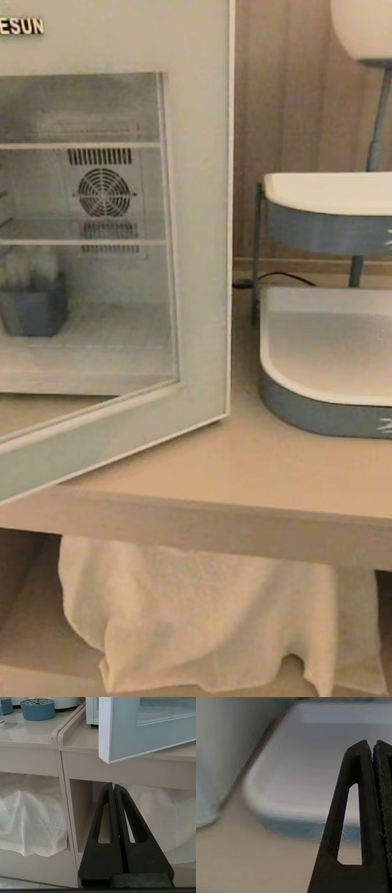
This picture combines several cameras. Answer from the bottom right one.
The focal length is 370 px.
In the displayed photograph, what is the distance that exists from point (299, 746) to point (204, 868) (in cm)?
31.8

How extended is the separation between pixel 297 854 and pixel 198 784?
195 millimetres

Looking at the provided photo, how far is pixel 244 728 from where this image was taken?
2.510 ft

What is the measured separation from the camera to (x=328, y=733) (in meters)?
0.807

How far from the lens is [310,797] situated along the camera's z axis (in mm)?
668

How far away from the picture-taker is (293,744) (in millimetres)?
791

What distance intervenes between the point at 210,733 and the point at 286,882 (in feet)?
0.929

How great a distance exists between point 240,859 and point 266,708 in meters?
0.388

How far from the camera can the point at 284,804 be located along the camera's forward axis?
0.658 meters

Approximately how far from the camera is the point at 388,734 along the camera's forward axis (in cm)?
75.6

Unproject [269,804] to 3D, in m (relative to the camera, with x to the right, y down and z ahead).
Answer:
(-0.036, 0.014, 0.602)

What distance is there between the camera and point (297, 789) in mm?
691

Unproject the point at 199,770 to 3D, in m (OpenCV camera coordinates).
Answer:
(-0.148, -0.042, 0.625)

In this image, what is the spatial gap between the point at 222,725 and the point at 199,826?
0.184 meters

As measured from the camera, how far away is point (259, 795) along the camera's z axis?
649mm

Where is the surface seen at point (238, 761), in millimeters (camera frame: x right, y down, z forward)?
(-105, -67, 751)

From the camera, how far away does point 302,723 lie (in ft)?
2.766
